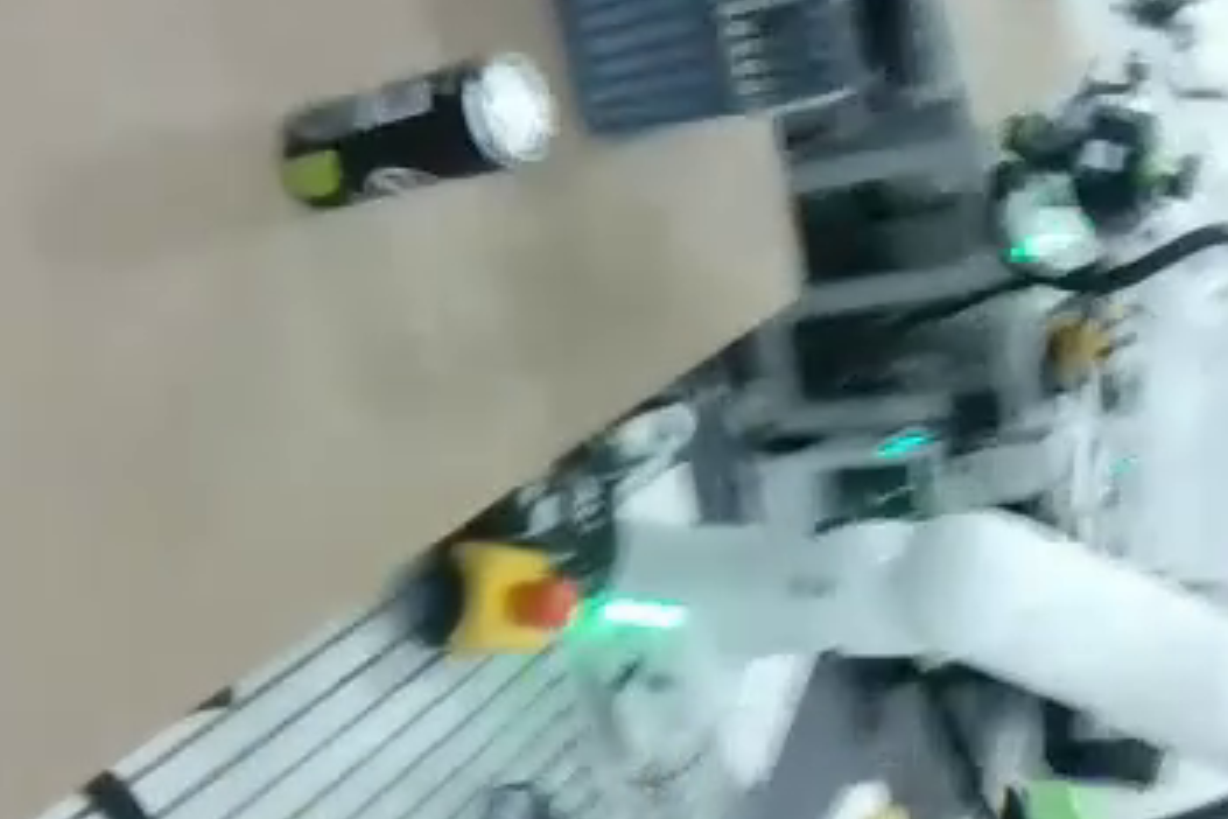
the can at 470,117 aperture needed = 52mm.
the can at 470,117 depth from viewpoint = 577mm.
